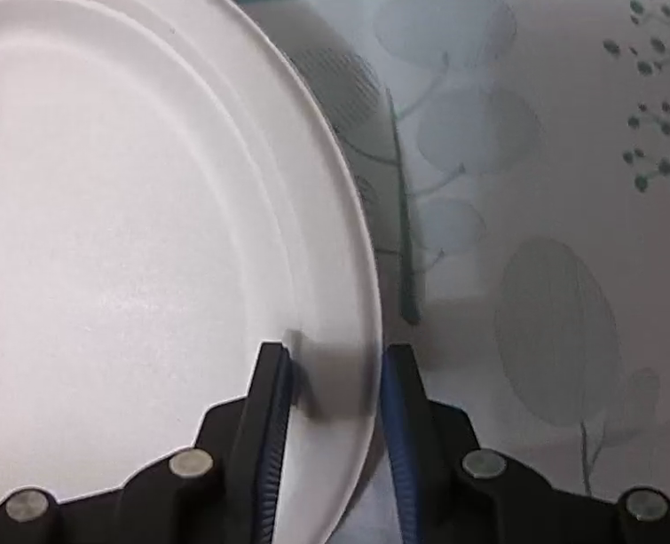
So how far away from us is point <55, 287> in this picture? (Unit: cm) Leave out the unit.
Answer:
14.0
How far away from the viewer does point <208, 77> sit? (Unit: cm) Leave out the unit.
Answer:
12.2
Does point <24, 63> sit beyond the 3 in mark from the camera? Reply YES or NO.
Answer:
YES
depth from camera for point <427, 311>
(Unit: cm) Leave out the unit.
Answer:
14.6
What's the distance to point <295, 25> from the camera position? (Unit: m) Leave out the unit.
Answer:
0.152
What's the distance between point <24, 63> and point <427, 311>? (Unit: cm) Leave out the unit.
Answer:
13.7
